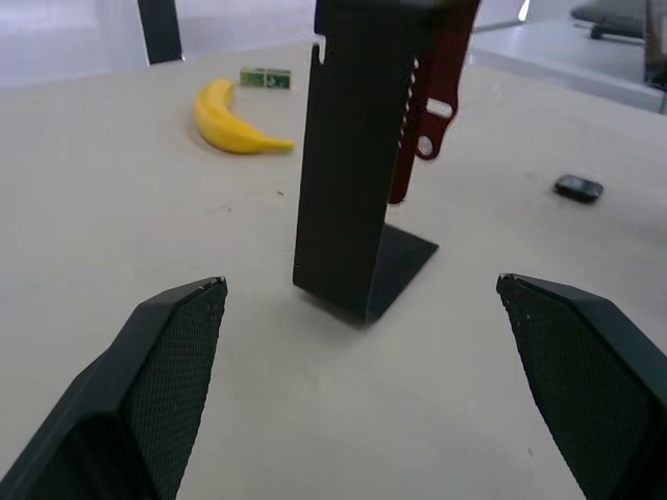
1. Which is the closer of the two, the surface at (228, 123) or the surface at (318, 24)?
The closer one is the surface at (318, 24).
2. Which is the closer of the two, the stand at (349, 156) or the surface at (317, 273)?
The closer one is the stand at (349, 156).
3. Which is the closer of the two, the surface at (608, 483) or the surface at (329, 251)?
The closer one is the surface at (608, 483).
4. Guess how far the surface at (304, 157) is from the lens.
Around 193 millimetres.
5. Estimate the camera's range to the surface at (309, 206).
208 millimetres.
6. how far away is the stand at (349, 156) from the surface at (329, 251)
That's roughly 56 millimetres.
